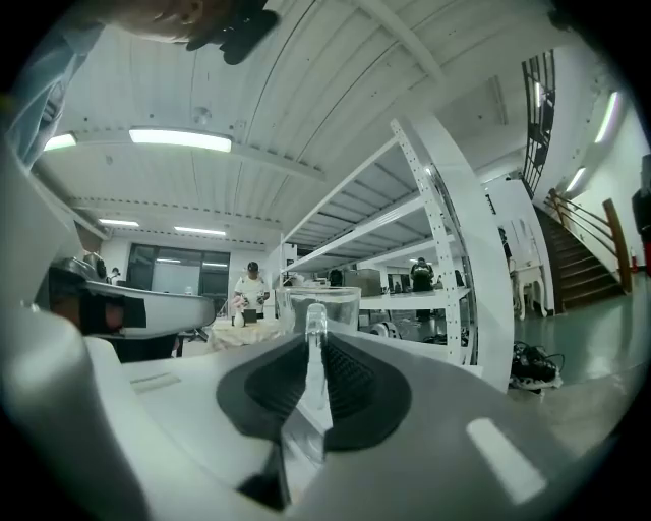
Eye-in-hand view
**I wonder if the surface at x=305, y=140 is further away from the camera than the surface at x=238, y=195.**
Nope.

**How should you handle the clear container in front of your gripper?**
Grip it gently but securely and keep it upright, since it could crack or slip if squeezed too hard or dropped.

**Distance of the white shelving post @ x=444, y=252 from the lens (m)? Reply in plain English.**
The white shelving post @ x=444, y=252 is at a depth of 0.49 metres.

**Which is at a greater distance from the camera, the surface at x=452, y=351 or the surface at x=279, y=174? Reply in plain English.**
Seen from the camera, of the surface at x=452, y=351 and the surface at x=279, y=174 the further one is the surface at x=279, y=174.

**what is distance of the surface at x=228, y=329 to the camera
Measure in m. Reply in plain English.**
The surface at x=228, y=329 has a depth from the camera of 1.26 metres.

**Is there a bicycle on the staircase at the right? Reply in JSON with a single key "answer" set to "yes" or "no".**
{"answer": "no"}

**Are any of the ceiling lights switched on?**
Yes, several of the ceiling lights are on.

